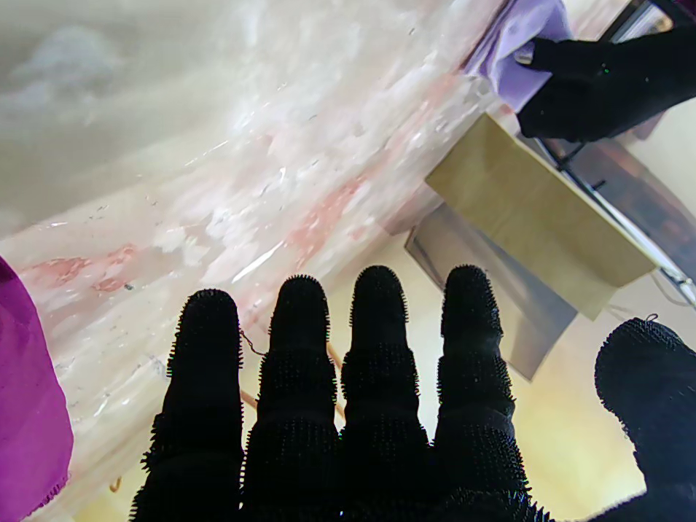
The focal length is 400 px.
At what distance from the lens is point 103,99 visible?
0.357ft

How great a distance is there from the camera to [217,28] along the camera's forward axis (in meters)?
0.117

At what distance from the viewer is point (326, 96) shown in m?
0.183

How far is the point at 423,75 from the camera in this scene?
24.6 cm

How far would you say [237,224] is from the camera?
217mm

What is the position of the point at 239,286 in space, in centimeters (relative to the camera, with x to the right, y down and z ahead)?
(-7.7, 1.9, 29.7)

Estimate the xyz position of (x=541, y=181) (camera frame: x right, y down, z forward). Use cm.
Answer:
(22.9, -9.4, 45.0)

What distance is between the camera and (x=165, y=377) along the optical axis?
335 mm

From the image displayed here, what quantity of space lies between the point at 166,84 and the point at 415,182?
395 mm

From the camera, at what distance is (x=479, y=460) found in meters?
0.087

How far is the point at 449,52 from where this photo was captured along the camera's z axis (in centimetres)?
24.7

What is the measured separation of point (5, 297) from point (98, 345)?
99mm

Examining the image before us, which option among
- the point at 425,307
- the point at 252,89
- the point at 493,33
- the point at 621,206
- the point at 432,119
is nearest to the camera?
the point at 252,89

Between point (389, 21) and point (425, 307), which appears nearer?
point (389, 21)

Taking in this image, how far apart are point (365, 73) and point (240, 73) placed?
0.078 metres

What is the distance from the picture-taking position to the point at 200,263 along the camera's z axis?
0.221 metres

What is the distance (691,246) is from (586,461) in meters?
1.083

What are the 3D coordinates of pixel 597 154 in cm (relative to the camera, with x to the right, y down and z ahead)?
(91.4, -38.8, 137.6)

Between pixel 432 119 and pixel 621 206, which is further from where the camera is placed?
pixel 621 206

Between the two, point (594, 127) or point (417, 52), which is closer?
point (417, 52)

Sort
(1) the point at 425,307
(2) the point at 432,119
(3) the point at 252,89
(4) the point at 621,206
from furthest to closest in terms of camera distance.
(4) the point at 621,206, (1) the point at 425,307, (2) the point at 432,119, (3) the point at 252,89

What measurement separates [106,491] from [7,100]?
0.572m

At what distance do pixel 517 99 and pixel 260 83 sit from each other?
0.863 ft
